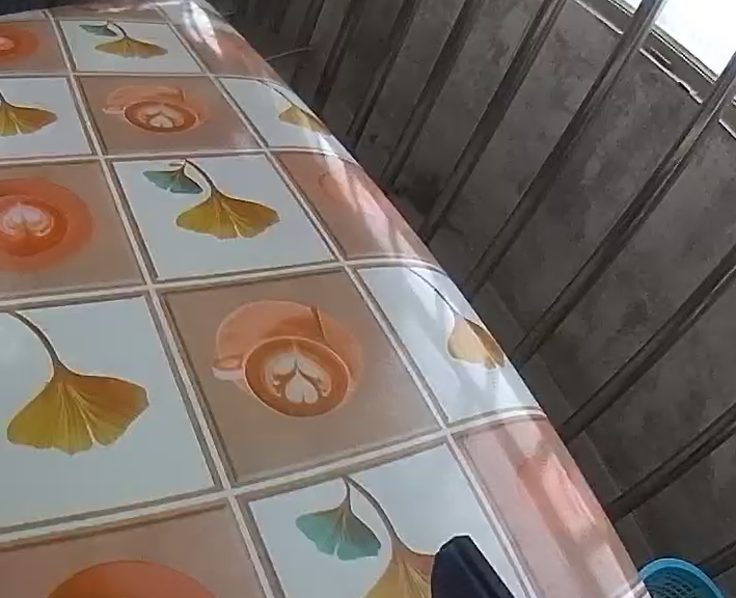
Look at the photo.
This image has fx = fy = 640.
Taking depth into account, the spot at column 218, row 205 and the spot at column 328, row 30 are 120 cm apart.
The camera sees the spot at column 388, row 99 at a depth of 127 cm.
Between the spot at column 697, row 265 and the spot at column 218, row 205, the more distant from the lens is the spot at column 697, row 265.
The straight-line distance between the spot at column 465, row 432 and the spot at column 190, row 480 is 12 cm.
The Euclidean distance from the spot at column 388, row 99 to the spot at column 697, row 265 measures 69 cm.
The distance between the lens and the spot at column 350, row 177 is 39 cm.
